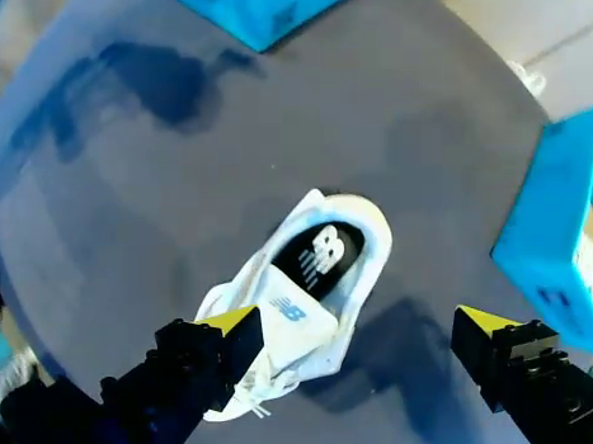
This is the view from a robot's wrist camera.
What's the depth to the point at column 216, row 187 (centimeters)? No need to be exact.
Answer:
28 centimeters
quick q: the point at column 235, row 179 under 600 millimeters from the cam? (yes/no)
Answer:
yes
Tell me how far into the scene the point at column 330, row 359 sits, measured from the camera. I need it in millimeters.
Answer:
176 millimeters
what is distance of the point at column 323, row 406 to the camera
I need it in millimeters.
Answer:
283 millimeters
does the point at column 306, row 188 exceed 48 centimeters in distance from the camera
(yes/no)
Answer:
no
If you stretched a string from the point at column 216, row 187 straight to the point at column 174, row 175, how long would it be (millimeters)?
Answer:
55 millimeters
